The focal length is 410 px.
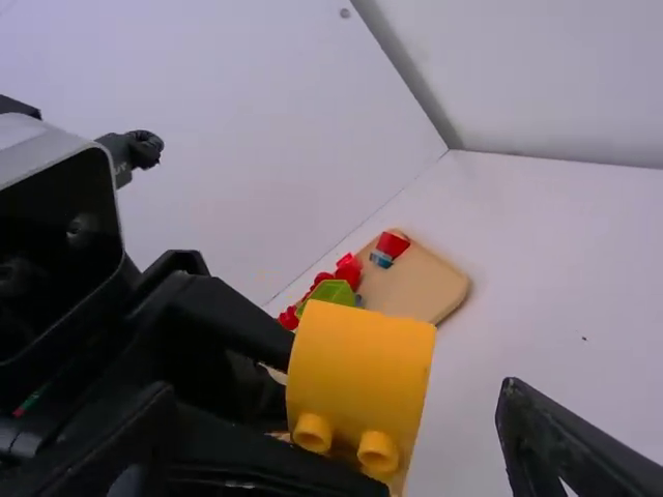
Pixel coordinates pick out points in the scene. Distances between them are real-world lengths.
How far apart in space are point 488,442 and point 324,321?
0.795 ft

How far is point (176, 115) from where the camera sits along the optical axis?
648 mm

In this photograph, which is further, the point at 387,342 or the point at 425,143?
the point at 425,143

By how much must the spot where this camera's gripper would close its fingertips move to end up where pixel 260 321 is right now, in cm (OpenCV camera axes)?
(-2.4, -1.3, 3.4)

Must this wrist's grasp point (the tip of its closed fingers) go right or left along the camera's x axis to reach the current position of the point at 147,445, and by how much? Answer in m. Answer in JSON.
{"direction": "left", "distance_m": 0.038}

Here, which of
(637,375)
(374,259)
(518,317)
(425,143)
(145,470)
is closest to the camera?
(145,470)

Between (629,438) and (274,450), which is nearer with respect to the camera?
(274,450)

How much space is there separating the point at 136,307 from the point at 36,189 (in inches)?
2.34

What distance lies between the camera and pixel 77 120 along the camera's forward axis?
0.61 meters

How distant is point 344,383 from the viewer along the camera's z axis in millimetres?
93

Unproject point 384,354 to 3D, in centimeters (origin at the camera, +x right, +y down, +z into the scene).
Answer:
(1.2, 2.3, 9.3)

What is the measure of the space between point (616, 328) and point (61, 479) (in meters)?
0.33

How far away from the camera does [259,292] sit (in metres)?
0.76

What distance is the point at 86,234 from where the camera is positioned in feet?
0.36

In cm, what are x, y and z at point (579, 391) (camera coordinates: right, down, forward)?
(16.4, 9.2, 26.7)

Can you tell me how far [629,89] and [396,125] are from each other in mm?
410

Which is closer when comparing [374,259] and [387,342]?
[387,342]

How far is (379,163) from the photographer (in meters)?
0.75

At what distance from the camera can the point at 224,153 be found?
68.1cm

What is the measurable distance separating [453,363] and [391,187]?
469 mm

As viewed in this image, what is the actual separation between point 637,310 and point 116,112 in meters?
0.70

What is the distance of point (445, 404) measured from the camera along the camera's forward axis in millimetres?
331

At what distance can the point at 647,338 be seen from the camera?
265 millimetres

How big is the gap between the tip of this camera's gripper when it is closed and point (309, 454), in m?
0.02

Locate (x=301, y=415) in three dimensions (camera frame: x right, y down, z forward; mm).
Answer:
(-7, 39, 98)

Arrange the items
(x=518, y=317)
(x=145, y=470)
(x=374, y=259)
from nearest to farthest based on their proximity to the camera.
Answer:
(x=145, y=470) → (x=518, y=317) → (x=374, y=259)

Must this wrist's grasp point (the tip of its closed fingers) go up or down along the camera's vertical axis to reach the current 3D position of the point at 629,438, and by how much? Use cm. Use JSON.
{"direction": "down", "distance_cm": 7.1}
